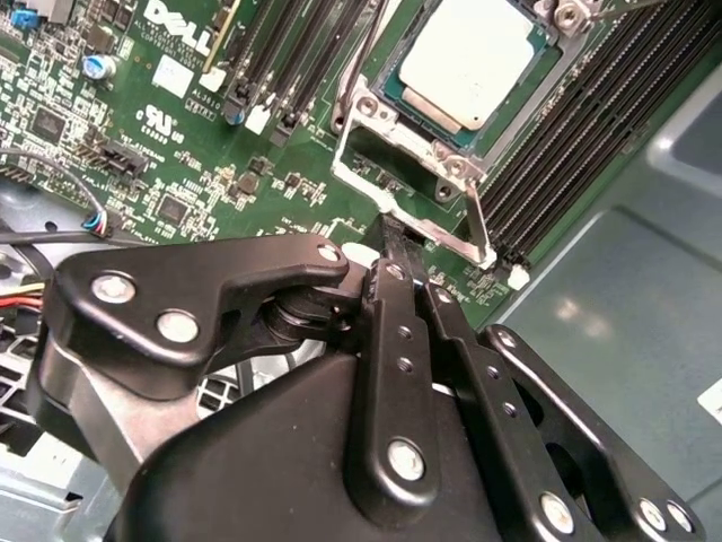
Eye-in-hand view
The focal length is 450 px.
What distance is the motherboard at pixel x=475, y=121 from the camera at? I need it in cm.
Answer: Close to 18 cm.
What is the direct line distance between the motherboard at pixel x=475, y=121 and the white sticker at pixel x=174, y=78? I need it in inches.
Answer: It's about 5 in.
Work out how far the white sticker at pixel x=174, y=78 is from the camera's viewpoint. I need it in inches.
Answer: 7 in from the camera.
